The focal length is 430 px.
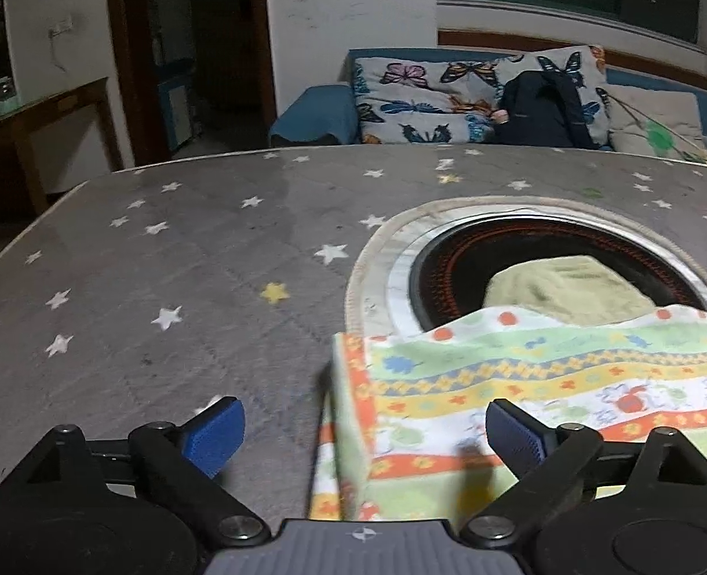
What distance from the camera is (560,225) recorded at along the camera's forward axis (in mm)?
360

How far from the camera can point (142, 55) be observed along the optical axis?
6.394 feet

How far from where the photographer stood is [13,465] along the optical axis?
171mm

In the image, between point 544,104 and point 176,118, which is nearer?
point 544,104

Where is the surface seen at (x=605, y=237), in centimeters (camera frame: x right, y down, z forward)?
(22.7, -4.6, 34.1)

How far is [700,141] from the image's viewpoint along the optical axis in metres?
1.508

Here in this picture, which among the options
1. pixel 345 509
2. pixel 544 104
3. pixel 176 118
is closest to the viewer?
pixel 345 509

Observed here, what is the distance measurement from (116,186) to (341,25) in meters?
1.635

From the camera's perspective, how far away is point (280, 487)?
17.2 cm

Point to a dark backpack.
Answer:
[544, 111]

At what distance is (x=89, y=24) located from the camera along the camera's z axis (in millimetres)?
1678

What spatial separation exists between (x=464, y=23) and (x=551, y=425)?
242.5 centimetres

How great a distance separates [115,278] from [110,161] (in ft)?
7.477

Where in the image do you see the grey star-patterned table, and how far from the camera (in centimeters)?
(161,268), 33.2 centimeters

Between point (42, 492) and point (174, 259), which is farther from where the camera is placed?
point (174, 259)

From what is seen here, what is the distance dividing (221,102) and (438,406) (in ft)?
12.995

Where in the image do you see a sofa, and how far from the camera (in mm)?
[317,115], 1309 mm

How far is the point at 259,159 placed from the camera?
0.545 metres

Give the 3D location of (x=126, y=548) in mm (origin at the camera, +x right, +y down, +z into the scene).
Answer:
(-32, 36, 47)

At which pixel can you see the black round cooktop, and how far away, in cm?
(451, 262), 31.7 cm

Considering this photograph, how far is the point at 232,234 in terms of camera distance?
37.0 centimetres
